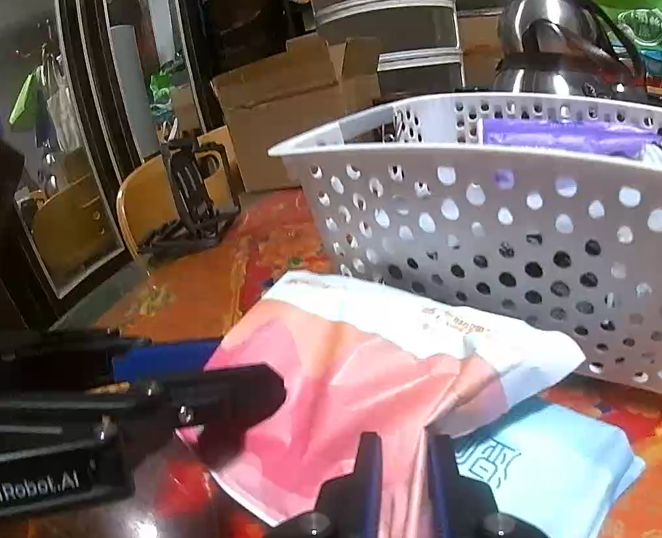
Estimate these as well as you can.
Query: Depth reading at the light blue pack seen at (550, 467) in metres?
Result: 0.105 m
Query: Depth reading at the purple pack seen at (570, 134) in metres?
Result: 0.199 m
Query: Depth reading at the spot at (273, 410) in metres?
Result: 0.138 m
